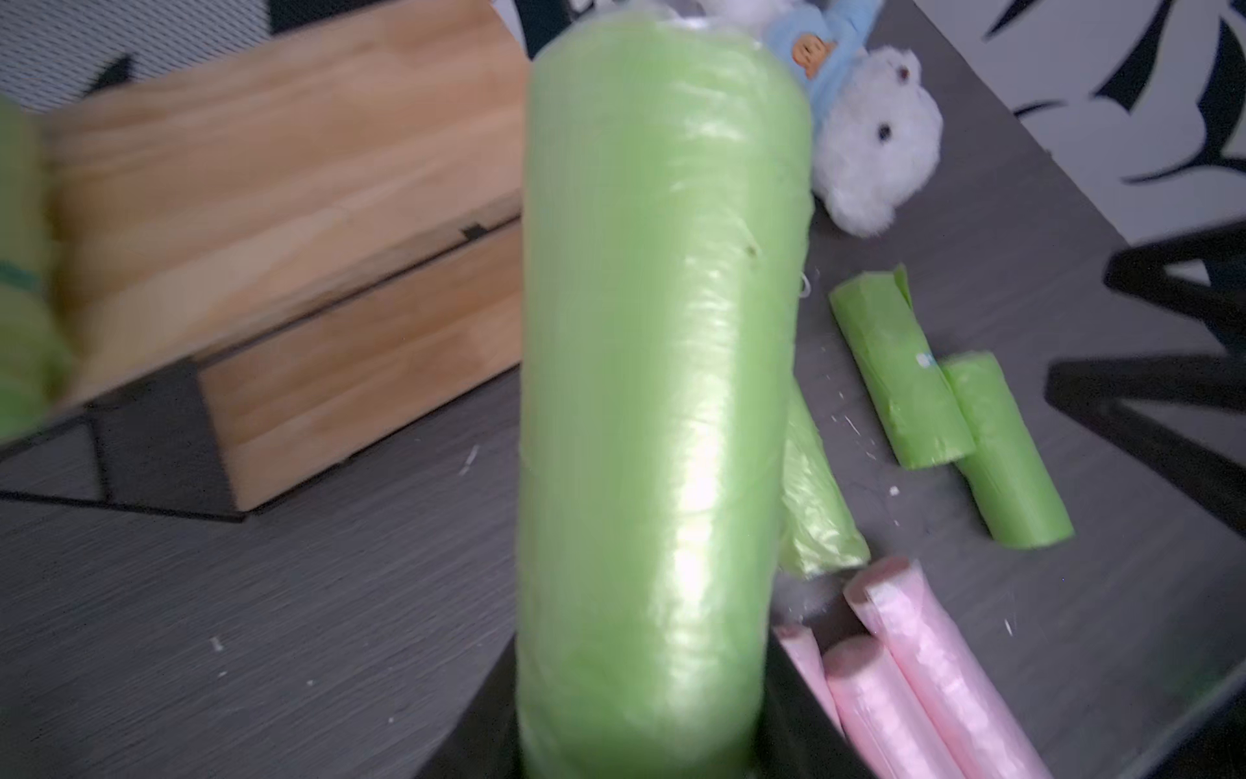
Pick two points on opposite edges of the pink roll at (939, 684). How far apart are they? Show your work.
Physical span ≈ 4.4 cm
Endpoints: (917, 699), (976, 661)
Span in pixels = √((976 − 917)² + (699 − 661)²) = 70 px
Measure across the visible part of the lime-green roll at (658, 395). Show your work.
Physical span ≈ 3.9 cm
Endpoints: (521, 393), (788, 398)
Span in pixels = √((788 − 521)² + (398 − 393)²) = 267 px
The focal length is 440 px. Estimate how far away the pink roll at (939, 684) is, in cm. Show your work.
Depth = focal length × physical span / span in pixels = 440 × 4.4 / 70 = 27.7 cm
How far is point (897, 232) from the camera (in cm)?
43.1
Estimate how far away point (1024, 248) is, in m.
0.44
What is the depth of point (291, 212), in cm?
19.8
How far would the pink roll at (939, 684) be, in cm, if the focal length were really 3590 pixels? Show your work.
Depth = focal length × physical span / span in pixels = 3590 × 4.4 / 70 = 225.7 cm
